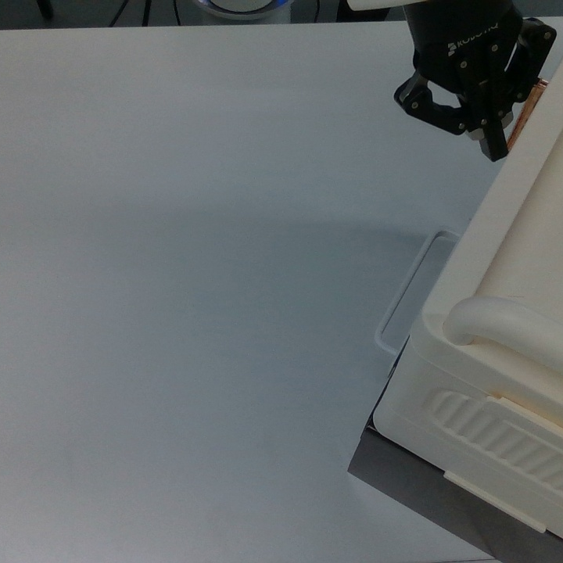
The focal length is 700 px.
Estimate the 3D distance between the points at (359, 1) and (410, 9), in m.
0.066
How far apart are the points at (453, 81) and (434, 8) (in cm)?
6.9
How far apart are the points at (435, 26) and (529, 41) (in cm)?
9.2
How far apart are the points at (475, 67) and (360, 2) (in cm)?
12.8
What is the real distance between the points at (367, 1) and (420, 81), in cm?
10.8
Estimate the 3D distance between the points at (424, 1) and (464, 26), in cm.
3.2
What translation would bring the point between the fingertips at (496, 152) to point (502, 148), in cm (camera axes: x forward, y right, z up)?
-1.1, 0.2, 0.1
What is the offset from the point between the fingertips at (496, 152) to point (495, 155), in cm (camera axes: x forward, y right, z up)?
-1.2, -0.4, -0.4
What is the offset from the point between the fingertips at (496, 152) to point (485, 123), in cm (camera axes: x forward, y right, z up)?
-3.4, -1.8, 1.7
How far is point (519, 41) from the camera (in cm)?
53.3
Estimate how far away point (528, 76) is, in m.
0.542
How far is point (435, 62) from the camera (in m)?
0.517
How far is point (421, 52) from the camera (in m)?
0.515
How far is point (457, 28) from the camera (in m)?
0.480
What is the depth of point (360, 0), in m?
0.439
